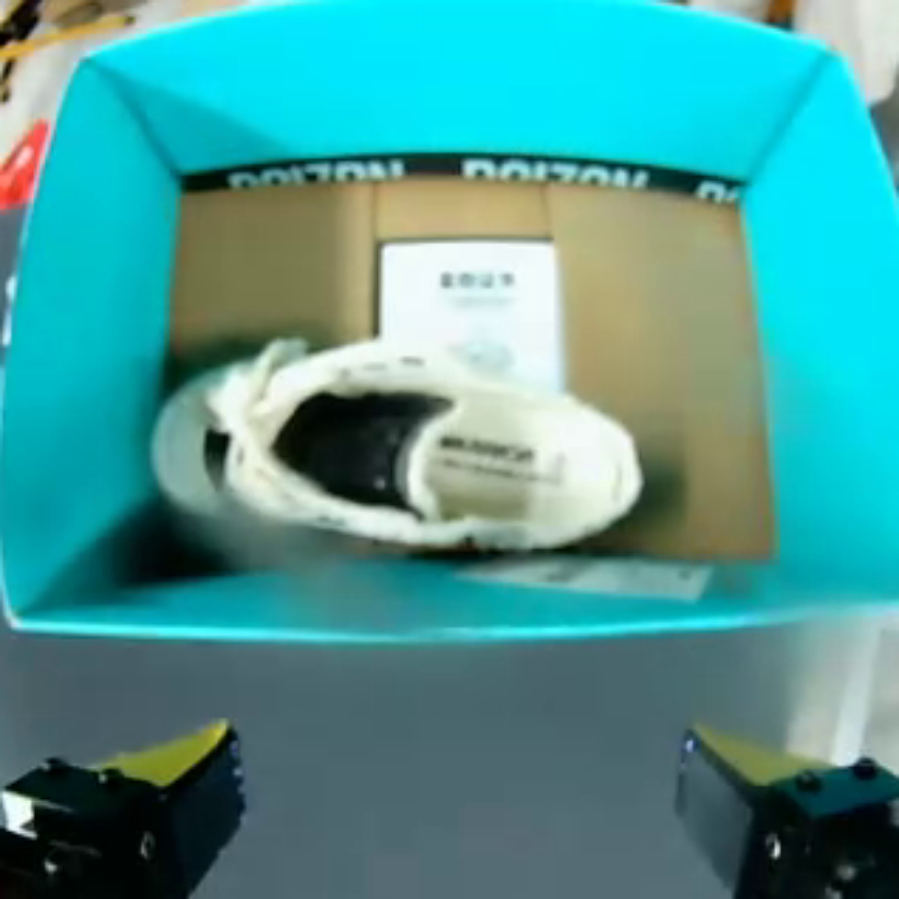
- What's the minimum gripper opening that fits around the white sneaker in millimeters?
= 82
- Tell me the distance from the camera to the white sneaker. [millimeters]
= 271
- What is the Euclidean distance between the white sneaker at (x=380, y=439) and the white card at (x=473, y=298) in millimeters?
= 131
